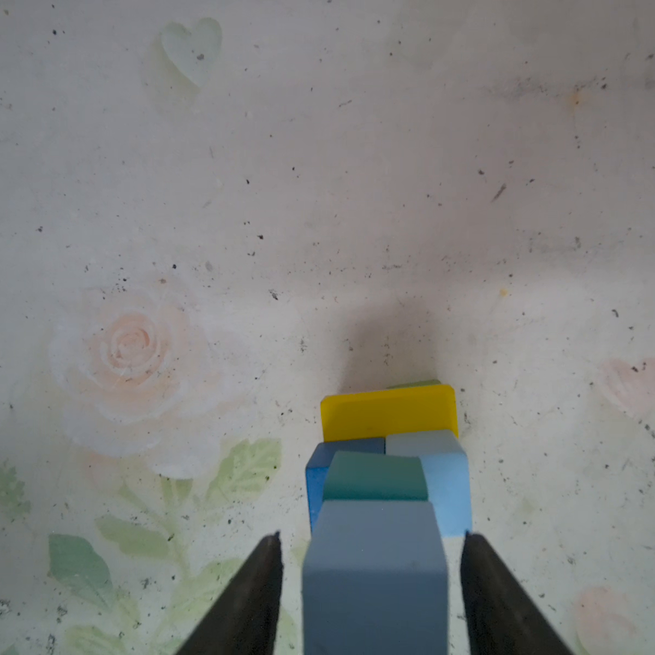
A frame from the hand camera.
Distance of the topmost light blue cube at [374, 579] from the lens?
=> 74 mm.
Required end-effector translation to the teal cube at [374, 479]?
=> Right: 2 mm, then up: 5 mm, then forward: 19 mm.
